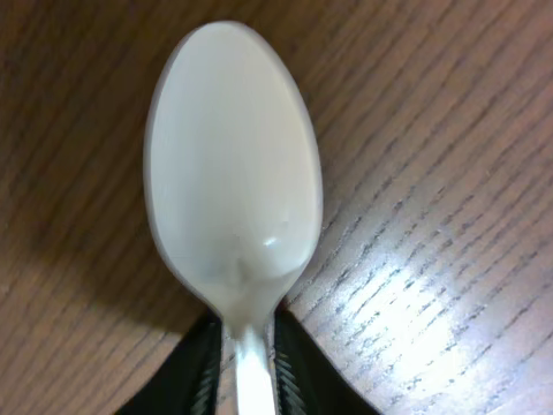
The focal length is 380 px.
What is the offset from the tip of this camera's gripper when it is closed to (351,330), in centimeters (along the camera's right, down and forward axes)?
(2.8, -0.3, 0.3)

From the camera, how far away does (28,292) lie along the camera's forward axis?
90 millimetres

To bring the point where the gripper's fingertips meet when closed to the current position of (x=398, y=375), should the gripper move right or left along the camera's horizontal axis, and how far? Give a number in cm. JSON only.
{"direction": "right", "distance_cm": 4.1}

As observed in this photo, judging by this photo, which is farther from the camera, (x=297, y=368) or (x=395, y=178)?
(x=395, y=178)

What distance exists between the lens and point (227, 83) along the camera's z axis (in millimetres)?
75

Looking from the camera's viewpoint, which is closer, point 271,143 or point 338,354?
point 271,143

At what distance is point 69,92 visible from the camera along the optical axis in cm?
7.6

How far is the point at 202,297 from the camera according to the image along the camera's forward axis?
89 mm

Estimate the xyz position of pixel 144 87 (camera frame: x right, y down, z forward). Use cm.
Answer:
(-2.8, -2.5, 7.6)

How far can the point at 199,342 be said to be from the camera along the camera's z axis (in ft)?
0.241

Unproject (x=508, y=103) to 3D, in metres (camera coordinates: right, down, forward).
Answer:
(0.048, -0.022, 0.081)

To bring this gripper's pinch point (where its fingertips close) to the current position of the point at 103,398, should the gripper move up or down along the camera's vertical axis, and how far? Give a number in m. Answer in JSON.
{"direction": "down", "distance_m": 0.020}

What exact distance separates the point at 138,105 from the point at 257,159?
2.8 cm

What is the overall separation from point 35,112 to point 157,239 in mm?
39

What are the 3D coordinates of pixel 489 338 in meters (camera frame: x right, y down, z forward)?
(0.054, 0.033, 0.100)

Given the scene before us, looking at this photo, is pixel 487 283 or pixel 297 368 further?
pixel 487 283

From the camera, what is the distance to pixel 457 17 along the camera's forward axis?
0.076m

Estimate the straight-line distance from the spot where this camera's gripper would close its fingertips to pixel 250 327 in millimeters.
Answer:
6

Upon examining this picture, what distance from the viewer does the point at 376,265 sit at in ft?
0.301

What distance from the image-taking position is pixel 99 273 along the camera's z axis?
8.9 centimetres

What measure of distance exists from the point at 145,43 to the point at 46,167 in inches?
1.43

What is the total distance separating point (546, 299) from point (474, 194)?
0.034m

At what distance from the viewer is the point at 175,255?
0.279 ft

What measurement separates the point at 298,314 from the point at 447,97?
60mm
